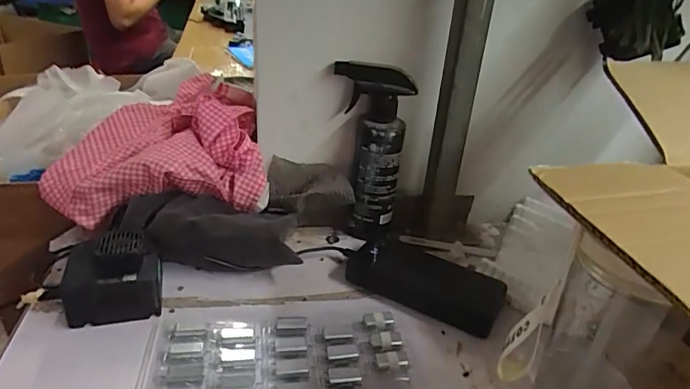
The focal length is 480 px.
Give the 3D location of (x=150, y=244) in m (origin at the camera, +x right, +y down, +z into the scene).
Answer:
(-0.189, 0.049, 0.465)

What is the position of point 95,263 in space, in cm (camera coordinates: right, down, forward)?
(-22.2, 6.1, 42.4)

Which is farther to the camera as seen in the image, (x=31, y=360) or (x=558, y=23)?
(x=558, y=23)

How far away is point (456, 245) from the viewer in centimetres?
57.2

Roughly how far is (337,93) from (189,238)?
0.224 m

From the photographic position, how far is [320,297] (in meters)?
0.485

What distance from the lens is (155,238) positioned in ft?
1.554

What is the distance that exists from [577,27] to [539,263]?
10.80 inches

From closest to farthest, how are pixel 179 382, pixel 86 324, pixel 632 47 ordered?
1. pixel 179 382
2. pixel 86 324
3. pixel 632 47

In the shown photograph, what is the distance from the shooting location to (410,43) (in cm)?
53.2

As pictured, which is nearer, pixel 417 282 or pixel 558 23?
pixel 417 282

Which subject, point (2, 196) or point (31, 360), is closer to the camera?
point (31, 360)

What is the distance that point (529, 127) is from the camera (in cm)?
61.4

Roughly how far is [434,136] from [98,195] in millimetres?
375

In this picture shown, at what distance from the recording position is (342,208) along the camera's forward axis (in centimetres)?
57.1

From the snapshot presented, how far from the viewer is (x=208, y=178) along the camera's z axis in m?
0.518

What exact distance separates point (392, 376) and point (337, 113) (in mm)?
294

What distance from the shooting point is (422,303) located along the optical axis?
1.576ft

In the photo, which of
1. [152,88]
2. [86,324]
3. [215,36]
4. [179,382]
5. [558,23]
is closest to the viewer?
[179,382]

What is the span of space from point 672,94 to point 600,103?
0.169 metres

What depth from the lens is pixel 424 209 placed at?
0.596 metres

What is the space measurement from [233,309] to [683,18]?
0.547 meters

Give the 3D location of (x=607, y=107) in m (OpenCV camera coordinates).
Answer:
(0.330, -0.110, 0.600)
